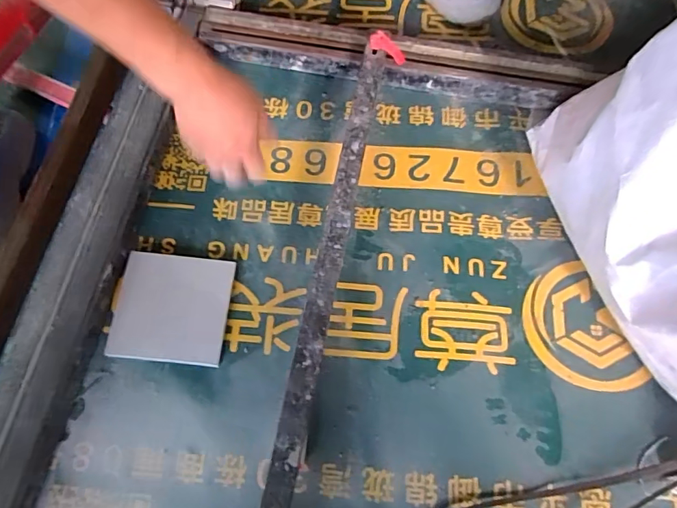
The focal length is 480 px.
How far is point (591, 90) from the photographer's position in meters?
0.595

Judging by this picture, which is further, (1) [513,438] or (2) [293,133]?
(2) [293,133]

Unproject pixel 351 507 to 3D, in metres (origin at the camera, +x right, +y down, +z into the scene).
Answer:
(0.013, 0.280, 0.529)

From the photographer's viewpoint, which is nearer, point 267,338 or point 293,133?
point 267,338

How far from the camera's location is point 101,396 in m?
0.551

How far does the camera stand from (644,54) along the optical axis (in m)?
0.479

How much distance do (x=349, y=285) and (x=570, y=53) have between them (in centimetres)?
50.1

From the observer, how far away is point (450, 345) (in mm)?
588

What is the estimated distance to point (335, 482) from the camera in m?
0.536

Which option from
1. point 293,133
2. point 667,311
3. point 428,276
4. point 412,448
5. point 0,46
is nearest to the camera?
point 0,46

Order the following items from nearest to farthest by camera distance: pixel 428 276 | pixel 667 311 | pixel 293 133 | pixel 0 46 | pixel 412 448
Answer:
pixel 0 46
pixel 667 311
pixel 412 448
pixel 428 276
pixel 293 133

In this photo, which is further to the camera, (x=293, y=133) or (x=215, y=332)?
(x=293, y=133)

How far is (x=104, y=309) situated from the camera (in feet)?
1.893

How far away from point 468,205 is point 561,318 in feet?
0.595

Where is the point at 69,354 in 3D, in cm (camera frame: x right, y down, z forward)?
(-30.8, 11.6, 52.6)

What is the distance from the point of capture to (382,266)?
62.2 centimetres

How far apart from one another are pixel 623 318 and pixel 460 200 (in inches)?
9.19

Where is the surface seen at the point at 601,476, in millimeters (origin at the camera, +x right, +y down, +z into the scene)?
(290, 247, 550)

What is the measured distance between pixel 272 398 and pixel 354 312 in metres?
0.145

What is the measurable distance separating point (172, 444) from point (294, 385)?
167 mm

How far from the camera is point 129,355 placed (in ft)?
1.842

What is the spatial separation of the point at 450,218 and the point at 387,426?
0.912ft

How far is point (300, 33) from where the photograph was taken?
0.695m
